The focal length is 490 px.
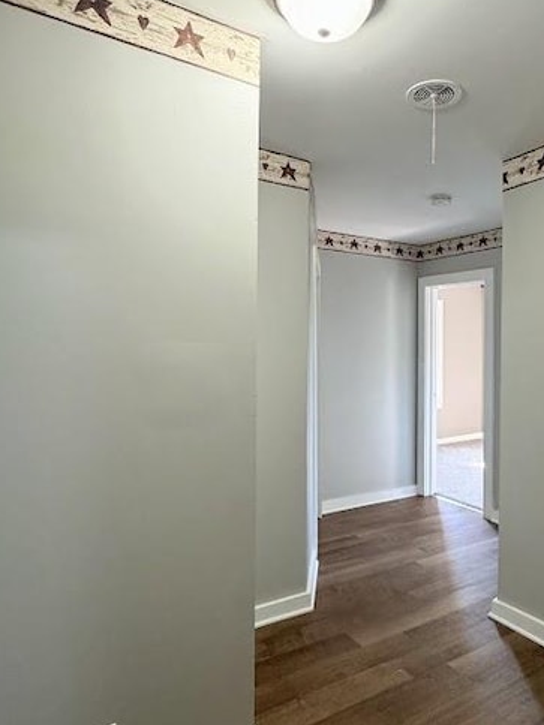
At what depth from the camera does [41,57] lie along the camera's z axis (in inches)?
55.3

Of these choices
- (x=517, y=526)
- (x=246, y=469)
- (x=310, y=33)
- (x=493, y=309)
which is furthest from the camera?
(x=493, y=309)

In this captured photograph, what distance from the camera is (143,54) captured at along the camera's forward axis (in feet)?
4.93

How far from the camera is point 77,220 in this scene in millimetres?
1440

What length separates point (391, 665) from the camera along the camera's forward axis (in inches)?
84.7

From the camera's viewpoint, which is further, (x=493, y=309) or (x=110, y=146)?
(x=493, y=309)

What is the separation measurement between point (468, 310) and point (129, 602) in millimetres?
6935

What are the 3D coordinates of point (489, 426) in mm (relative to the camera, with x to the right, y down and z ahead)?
(1957, 563, 4042)

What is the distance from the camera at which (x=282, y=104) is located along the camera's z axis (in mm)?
2054

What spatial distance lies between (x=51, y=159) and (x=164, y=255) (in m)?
0.36

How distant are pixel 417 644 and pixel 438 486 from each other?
2940 millimetres

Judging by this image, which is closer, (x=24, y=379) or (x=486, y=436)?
(x=24, y=379)

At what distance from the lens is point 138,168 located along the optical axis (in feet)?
4.93

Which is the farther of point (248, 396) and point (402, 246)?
point (402, 246)

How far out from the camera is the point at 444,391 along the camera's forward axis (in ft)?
23.7

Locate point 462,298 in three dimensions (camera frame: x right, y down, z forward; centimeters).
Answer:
(304, -101, 721)

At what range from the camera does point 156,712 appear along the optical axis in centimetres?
156

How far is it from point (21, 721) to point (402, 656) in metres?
1.55

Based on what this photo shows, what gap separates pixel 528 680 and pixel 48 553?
1983mm

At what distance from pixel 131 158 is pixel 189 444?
2.84ft

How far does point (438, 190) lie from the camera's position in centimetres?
297

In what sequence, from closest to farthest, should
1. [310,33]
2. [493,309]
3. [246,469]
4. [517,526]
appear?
[310,33], [246,469], [517,526], [493,309]

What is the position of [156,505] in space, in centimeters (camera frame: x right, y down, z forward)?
(-32, 43, 154)
